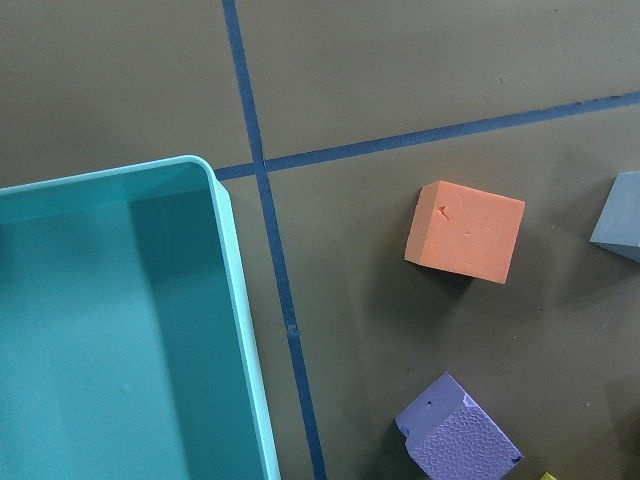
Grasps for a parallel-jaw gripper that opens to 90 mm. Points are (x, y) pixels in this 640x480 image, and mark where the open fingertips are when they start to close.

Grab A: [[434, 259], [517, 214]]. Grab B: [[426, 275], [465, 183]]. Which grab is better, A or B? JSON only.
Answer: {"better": "B", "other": "finger_hits_object"}

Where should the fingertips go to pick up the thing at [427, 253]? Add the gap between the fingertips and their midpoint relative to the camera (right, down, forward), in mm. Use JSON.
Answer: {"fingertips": [[433, 283], [477, 179]], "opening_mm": 85, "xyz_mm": [102, -8, 353]}

